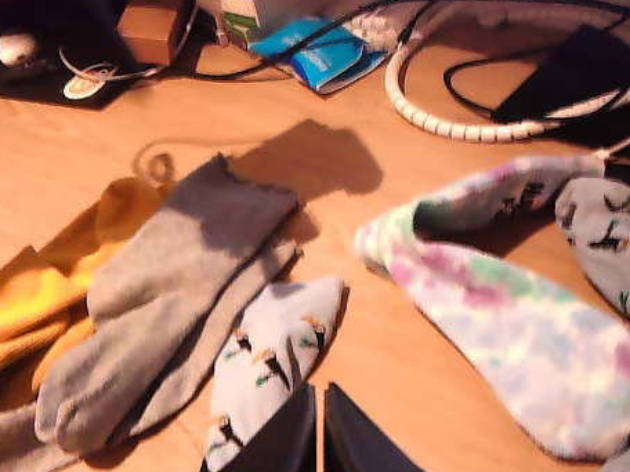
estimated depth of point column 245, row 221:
43.5 cm.
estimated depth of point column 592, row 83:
48.6 cm.
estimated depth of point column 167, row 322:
37.7 cm.
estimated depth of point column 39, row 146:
60.3 cm.
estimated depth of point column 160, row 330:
37.1 cm.
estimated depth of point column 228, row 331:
37.6 cm.
